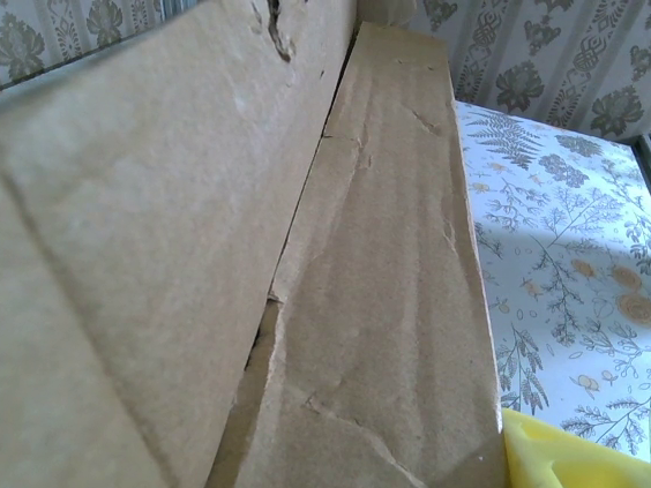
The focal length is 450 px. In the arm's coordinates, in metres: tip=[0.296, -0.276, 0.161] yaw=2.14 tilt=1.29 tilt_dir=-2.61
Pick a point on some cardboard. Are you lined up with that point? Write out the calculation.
Cardboard: pixel (361, 444)
Spot straight below the gripper: (357, 442)
Error right in the image ≈ -0.002 m
Error up in the image ≈ -0.013 m
Image right, in the arm's axes = (cos(yaw), sin(yaw)) = (cos(2.14), sin(2.14)) = (-0.539, 0.842)
Image up, in the arm's axes = (-sin(yaw), cos(yaw)) = (-0.842, -0.539)
Move = error right × image right + error up × image up = -0.002 × (-0.539, 0.842) + (-0.013) × (-0.842, -0.539) = (0.012, 0.005) m
Target = tip + move = (0.296, -0.276) + (0.012, 0.005) = (0.308, -0.271) m
Length of the move = √(0.012² + 0.005²) = 0.013 m
Lined up (within 0.02 m)? 0.013 < 0.02, so yes
